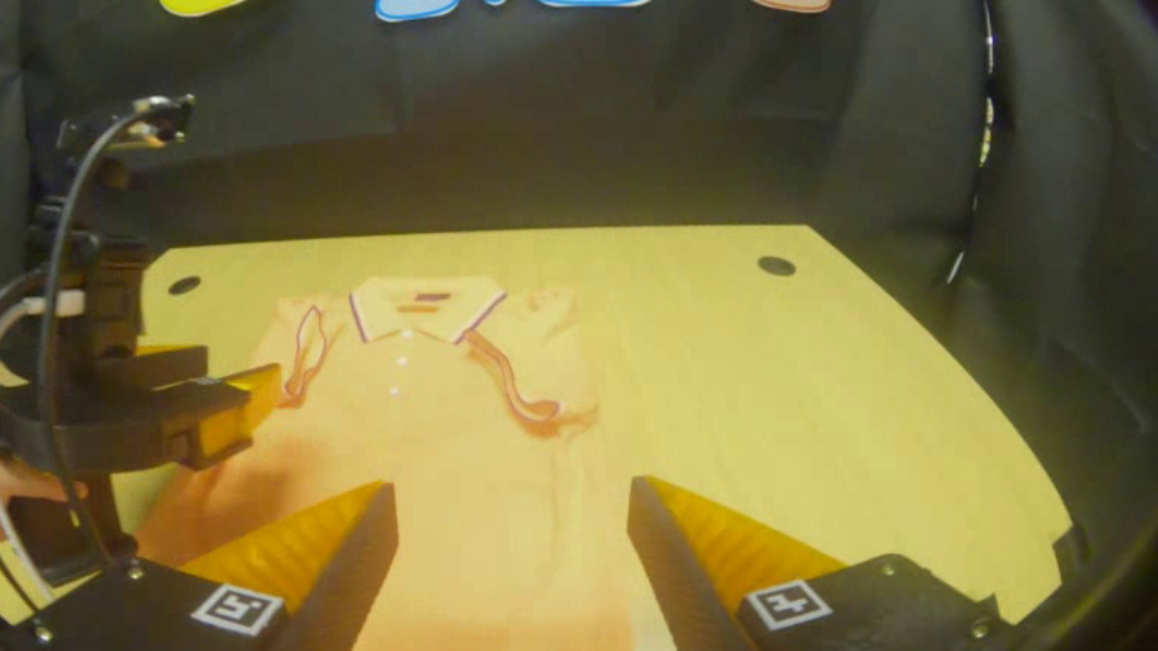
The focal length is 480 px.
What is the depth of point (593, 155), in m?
0.620
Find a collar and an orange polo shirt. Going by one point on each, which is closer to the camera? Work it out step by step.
Collar: at (439, 308), depth ≈ 50.6 cm
Orange polo shirt: at (439, 394), depth ≈ 39.6 cm
Depths: 39.6 < 50.6
Closer to the camera: orange polo shirt
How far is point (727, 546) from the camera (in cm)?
9.5
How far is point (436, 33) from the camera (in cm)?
51.8
